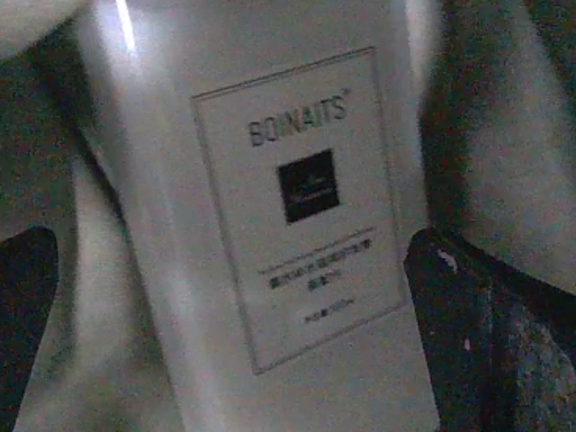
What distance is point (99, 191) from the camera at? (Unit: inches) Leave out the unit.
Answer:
6.7
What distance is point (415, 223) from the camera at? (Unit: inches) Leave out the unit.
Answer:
6.6
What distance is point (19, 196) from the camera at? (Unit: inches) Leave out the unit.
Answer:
6.4
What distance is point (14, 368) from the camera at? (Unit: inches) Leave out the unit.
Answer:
4.8
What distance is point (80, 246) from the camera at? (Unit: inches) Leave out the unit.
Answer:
6.9
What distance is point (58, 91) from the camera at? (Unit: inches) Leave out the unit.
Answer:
6.2
